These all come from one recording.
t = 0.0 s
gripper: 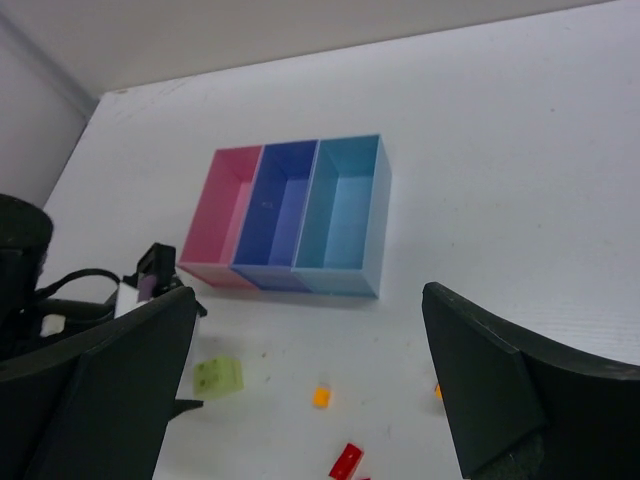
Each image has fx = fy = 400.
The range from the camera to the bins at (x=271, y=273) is 415 mm.
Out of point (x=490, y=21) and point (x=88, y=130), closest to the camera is point (x=490, y=21).
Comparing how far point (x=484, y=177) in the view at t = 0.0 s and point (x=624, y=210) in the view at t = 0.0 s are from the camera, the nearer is point (x=624, y=210) in the view at t = 0.0 s.
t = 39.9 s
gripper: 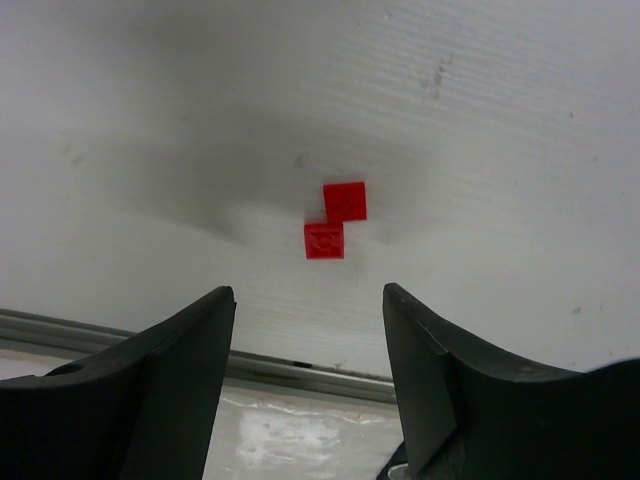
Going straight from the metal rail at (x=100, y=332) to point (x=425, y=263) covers 168 mm.
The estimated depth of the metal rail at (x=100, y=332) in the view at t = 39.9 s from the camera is 205 mm.
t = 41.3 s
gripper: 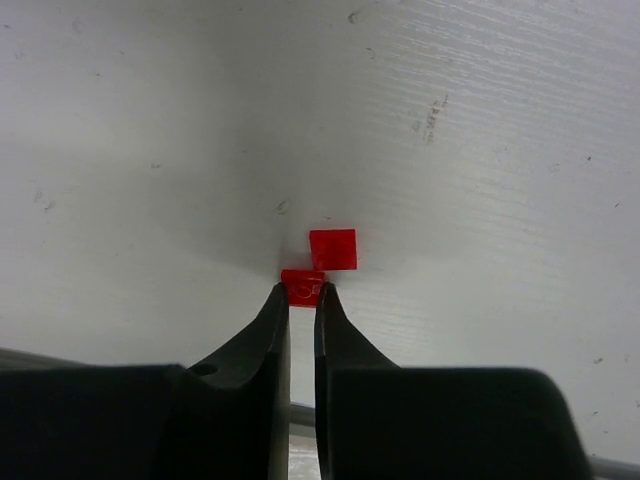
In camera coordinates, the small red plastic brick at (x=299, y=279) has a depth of 147 mm.
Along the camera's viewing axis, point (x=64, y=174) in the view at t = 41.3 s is 130 mm out.
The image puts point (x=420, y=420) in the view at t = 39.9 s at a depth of 94 mm.
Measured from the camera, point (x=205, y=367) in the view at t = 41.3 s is 75 mm away.
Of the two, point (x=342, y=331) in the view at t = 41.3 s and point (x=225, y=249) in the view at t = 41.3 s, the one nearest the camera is point (x=342, y=331) in the view at t = 41.3 s.
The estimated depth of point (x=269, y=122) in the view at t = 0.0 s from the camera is 612 mm.
